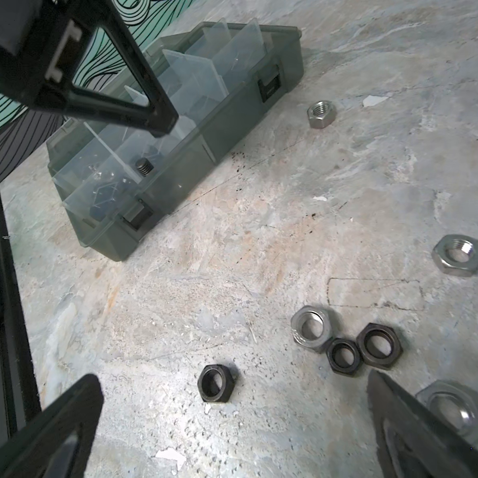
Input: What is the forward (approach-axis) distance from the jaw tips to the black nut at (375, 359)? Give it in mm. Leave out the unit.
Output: 39
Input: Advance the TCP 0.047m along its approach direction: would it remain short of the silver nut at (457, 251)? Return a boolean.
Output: True
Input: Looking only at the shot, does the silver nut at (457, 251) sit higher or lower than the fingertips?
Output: Higher
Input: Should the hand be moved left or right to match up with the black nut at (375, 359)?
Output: right
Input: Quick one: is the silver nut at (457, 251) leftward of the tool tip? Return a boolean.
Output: False
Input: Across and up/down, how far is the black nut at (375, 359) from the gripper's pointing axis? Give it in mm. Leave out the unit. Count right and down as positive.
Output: [80, 35]
